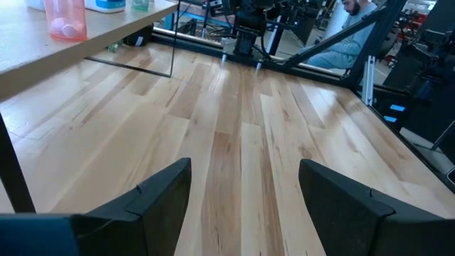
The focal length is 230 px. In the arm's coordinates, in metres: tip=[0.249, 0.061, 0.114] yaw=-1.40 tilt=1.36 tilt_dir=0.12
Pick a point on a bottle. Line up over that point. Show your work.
Bottle: pixel (73, 13)
Where the gripper would land: below the image
Error right in the image ≈ -0.126 m
Error up in the image ≈ 0.089 m
Image right, in the arm's axes = (cos(yaw), sin(yaw)) = (cos(-1.40), sin(-1.40)) = (0.170, -0.985)
Image up, in the arm's axes = (-sin(yaw), cos(yaw)) = (0.985, 0.170)
Move = error right × image right + error up × image up = -0.126 × (0.170, -0.985) + 0.089 × (0.985, 0.170) = (0.066, 0.139) m
Target = tip + move = (0.249, 0.061) + (0.066, 0.139) = (0.315, 0.200) m
Distance to move = √(0.066² + 0.139²) = 0.154 m
Lined up to begin with (within 0.02 m)? 0.154 ≥ 0.02, so no
